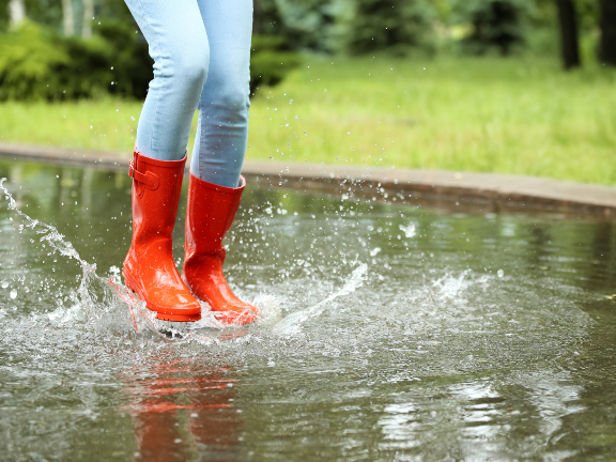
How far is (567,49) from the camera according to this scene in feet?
73.9

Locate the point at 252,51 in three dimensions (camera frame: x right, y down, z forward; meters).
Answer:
(-0.85, -2.77, 15.56)

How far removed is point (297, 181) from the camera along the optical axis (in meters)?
7.49

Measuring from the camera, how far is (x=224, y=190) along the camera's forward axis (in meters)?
3.29

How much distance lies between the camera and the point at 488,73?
74.2ft

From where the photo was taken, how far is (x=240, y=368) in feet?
8.78

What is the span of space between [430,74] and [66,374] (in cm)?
2067

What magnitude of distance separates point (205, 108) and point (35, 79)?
11.7 m

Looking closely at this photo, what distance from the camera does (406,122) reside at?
11537mm

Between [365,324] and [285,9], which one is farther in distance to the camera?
[285,9]

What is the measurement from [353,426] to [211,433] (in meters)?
0.32

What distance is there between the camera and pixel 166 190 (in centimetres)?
312

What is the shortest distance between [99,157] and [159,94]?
6030 millimetres

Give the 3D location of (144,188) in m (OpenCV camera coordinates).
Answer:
(-0.51, -0.13, 3.12)

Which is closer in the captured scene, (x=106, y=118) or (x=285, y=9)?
(x=106, y=118)

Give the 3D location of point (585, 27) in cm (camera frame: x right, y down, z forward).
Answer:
(1089, -800, 3933)

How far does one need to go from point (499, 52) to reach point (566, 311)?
123 feet

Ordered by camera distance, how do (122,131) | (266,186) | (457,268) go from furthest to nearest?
(122,131)
(266,186)
(457,268)

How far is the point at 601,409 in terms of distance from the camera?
2370 millimetres

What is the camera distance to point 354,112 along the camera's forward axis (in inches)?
492

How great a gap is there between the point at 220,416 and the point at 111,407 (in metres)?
0.27

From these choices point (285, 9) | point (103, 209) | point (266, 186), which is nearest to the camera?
point (103, 209)

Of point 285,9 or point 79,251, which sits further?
point 285,9
